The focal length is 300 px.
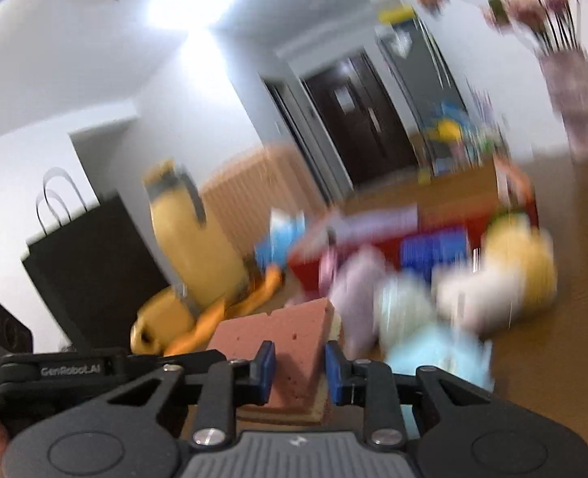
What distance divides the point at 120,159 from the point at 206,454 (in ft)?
14.287

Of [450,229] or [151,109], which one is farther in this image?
[151,109]

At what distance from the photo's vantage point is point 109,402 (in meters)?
0.061

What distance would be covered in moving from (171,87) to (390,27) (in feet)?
7.732

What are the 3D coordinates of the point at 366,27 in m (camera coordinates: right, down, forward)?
(1.052, -3.264, 3.685)

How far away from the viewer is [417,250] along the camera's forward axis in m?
0.289

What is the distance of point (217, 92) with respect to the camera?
9.054ft

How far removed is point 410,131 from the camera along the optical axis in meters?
4.159

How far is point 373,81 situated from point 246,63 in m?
2.005

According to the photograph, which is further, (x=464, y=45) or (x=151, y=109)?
(x=151, y=109)

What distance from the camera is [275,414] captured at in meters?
0.117

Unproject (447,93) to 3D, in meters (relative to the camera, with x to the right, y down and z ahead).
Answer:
(1.451, -1.457, 2.411)

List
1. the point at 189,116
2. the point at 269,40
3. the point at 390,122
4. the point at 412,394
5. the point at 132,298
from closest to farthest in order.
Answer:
the point at 412,394, the point at 132,298, the point at 189,116, the point at 269,40, the point at 390,122

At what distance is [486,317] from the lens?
0.645ft

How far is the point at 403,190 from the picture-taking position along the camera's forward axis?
1.680 ft

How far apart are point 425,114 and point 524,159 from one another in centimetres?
241.7

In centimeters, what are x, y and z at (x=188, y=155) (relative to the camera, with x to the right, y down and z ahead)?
(-116.6, -94.8, 315.4)

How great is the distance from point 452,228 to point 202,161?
10.408 feet

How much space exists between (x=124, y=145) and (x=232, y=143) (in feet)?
5.641

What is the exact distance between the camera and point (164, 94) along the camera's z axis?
2955mm

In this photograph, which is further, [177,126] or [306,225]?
[177,126]

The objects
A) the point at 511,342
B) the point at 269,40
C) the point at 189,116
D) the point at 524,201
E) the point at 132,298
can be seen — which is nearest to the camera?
the point at 511,342

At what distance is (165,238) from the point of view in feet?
1.894
